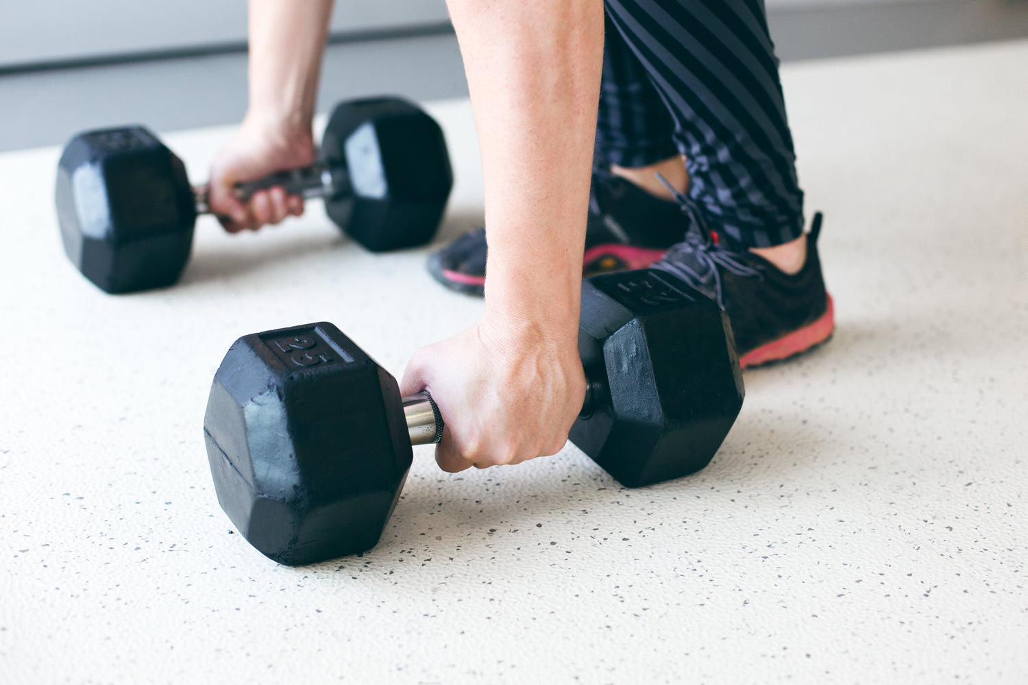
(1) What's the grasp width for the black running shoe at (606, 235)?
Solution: 77 mm
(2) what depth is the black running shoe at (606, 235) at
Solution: 1015 mm
